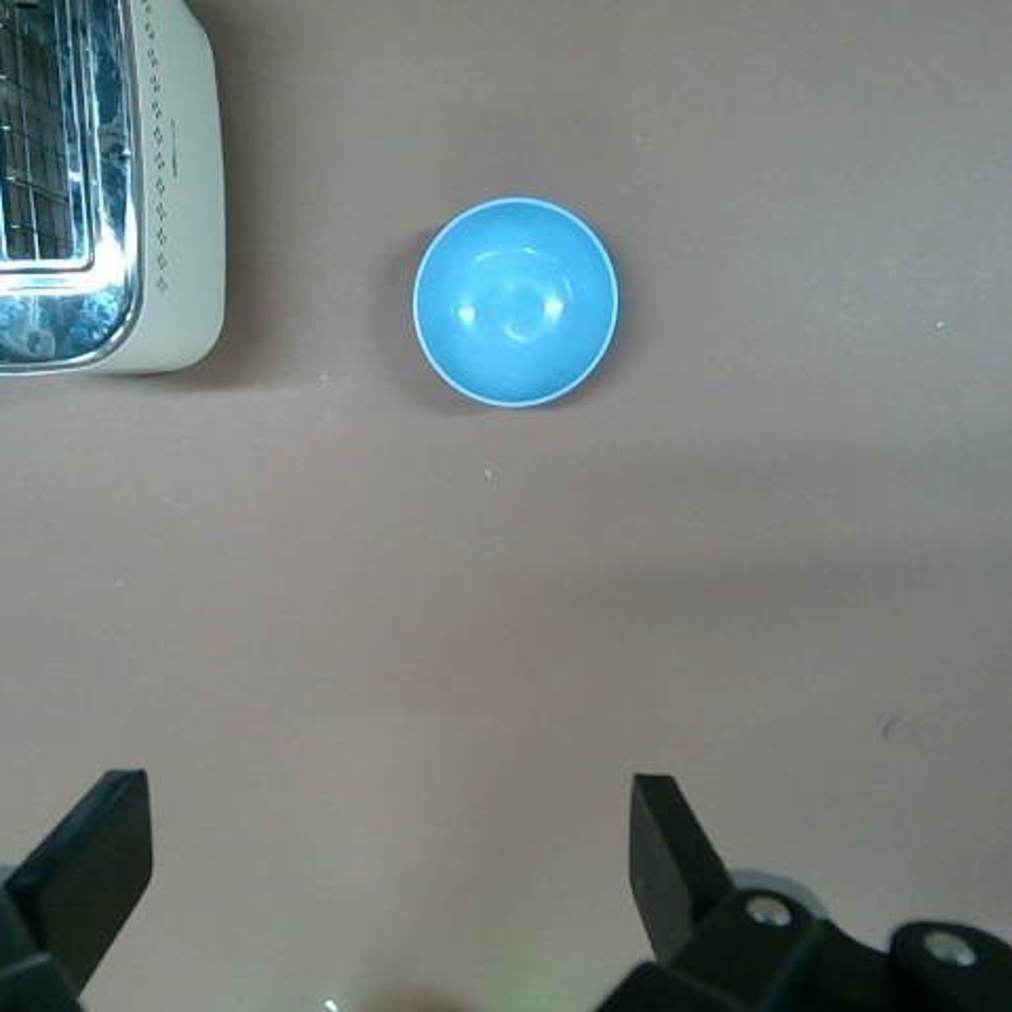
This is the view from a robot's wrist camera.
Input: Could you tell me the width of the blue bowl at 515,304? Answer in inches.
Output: Around 5 inches across.
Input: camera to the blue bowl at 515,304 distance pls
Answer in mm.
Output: Close to 572 millimeters.
